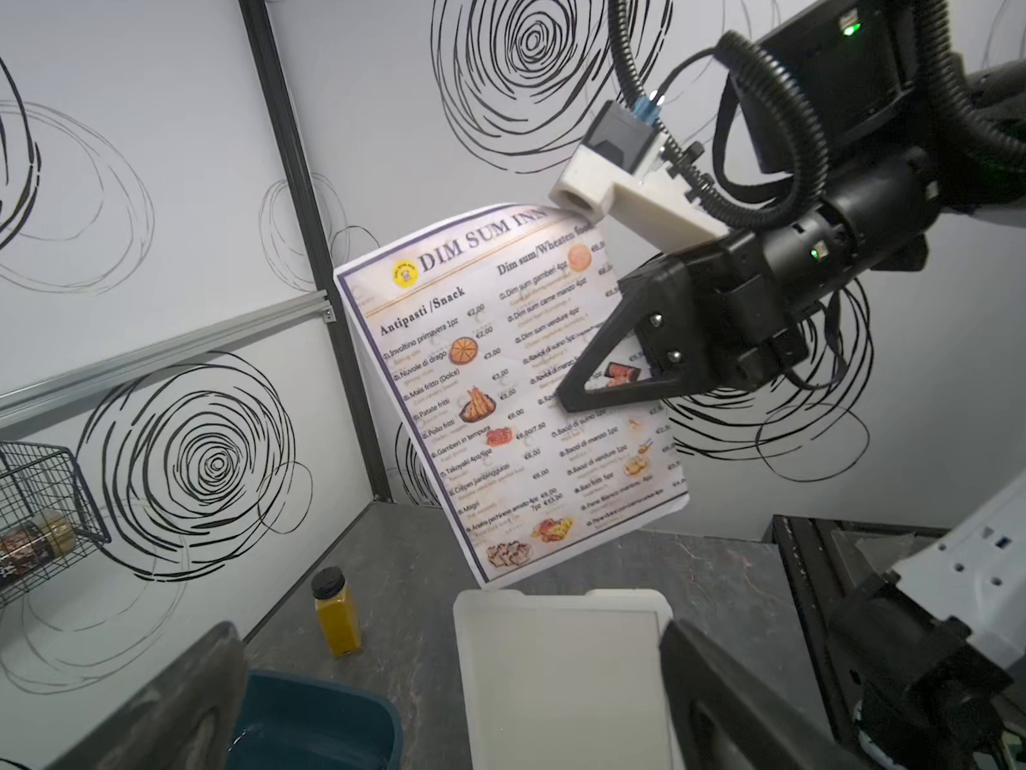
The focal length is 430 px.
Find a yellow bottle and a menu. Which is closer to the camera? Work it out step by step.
Yellow bottle: at (336, 620), depth ≈ 57.2 cm
Menu: at (477, 411), depth ≈ 25.3 cm
Compare the depths: 25.3 < 57.2
Answer: menu
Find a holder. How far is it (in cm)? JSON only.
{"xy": [558, 681], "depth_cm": 35.0}
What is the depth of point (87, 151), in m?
0.517
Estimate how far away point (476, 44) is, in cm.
60.4
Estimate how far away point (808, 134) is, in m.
0.179
